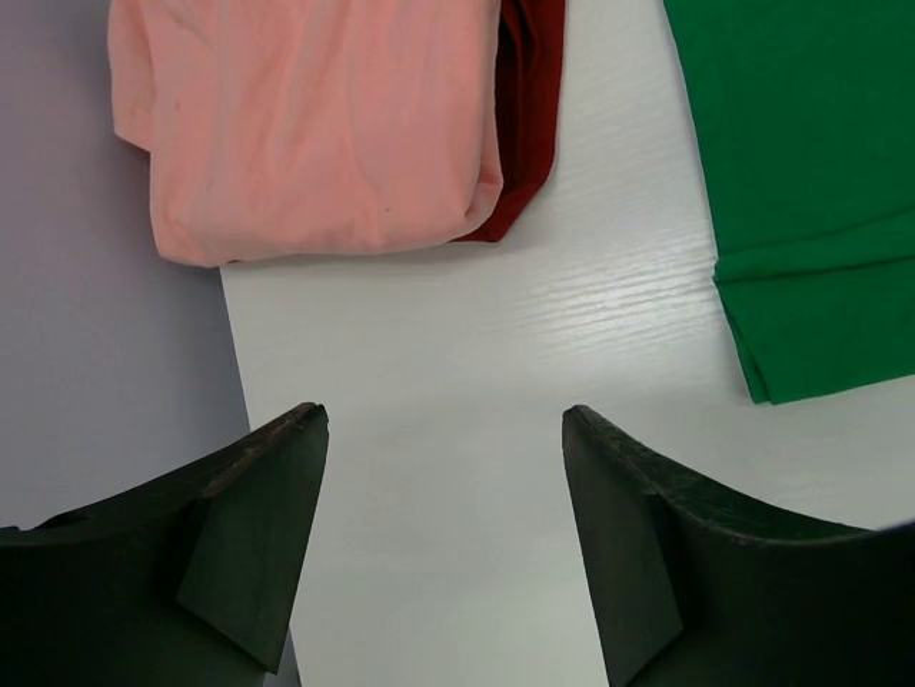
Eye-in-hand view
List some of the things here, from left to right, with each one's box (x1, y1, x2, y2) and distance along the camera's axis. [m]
- pink cloth: [109, 0, 503, 266], 0.284 m
- dark red cloth: [456, 0, 566, 242], 0.261 m
- green cloth: [665, 0, 915, 402], 0.226 m

